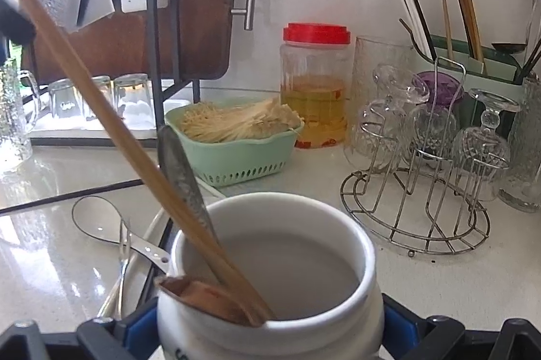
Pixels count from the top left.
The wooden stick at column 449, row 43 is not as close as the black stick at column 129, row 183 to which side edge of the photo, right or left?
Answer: left
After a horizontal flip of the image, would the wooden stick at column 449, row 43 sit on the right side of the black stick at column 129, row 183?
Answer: no
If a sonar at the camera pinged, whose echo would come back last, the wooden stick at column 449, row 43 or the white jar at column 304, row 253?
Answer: the wooden stick
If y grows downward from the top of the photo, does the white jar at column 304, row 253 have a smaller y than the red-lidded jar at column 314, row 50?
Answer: no
